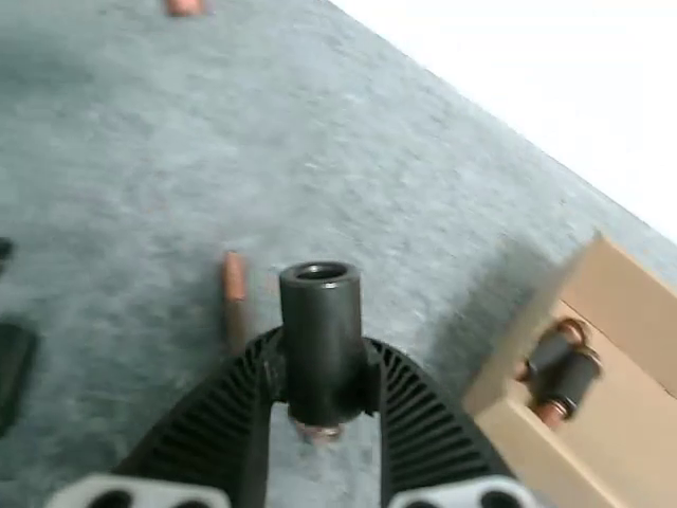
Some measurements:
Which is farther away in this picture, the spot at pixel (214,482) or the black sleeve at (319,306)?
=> Checking the spot at pixel (214,482) against the black sleeve at (319,306), the farther from the camera turns out to be the black sleeve at (319,306).
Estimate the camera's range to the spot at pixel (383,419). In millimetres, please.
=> The range from the camera to the spot at pixel (383,419) is 96mm.
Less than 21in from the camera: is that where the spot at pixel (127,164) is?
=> yes
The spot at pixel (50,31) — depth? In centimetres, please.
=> The spot at pixel (50,31) is at a depth of 27.3cm.
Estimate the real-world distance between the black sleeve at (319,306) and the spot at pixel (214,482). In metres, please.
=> Taking depth into account, the black sleeve at (319,306) and the spot at pixel (214,482) are 0.044m apart.
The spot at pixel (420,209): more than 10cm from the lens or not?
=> yes
